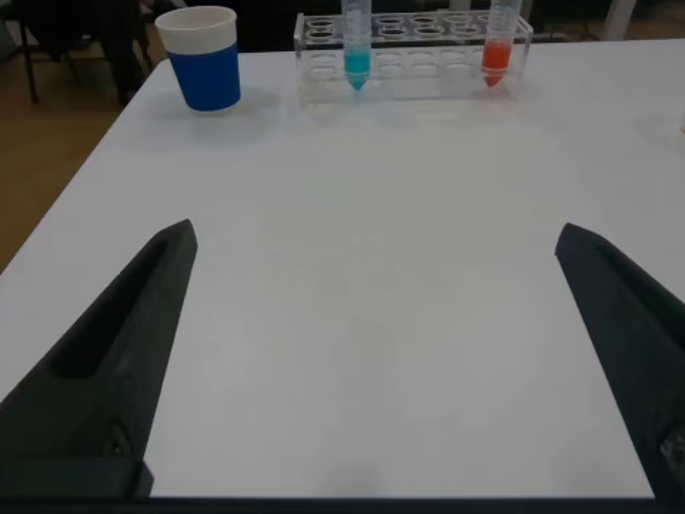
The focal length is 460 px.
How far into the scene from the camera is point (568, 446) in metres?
0.224

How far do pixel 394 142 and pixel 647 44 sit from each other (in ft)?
1.412

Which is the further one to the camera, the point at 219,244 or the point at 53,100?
the point at 53,100

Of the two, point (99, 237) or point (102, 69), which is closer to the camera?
point (99, 237)

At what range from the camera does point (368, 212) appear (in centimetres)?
36.0

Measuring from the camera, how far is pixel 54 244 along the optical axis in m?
0.342

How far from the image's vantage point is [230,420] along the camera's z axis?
0.782 feet

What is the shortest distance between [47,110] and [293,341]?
2.460m

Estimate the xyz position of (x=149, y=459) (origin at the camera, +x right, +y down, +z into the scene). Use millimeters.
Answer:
(-95, 99, 224)

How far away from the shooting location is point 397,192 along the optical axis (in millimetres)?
379

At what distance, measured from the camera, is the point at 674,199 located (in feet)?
1.194

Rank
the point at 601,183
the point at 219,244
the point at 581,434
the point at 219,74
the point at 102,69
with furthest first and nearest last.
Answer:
the point at 102,69
the point at 219,74
the point at 601,183
the point at 219,244
the point at 581,434

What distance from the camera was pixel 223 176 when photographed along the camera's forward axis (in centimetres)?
40.3

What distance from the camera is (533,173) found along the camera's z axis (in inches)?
15.55

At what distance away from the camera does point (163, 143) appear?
448mm

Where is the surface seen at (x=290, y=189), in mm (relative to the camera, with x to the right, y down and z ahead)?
(-44, -57, 386)

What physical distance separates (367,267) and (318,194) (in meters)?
0.094

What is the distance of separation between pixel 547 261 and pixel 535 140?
168 mm

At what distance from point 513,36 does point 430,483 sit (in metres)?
0.429

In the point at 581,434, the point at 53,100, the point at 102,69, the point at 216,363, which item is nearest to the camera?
the point at 581,434

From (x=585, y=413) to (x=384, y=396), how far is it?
103 millimetres

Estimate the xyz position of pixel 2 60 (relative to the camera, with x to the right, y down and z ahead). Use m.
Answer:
(-2.020, -1.164, 2.691)
